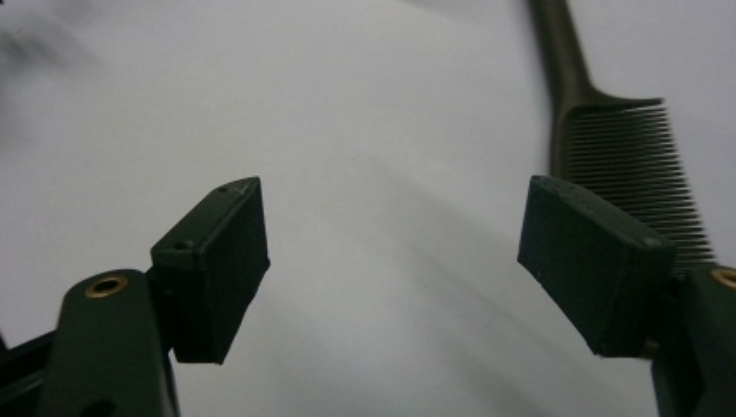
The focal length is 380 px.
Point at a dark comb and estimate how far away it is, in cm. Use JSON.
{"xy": [615, 152], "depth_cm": 16.6}
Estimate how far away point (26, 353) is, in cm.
6.2
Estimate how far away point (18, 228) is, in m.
0.24
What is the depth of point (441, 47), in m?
0.22
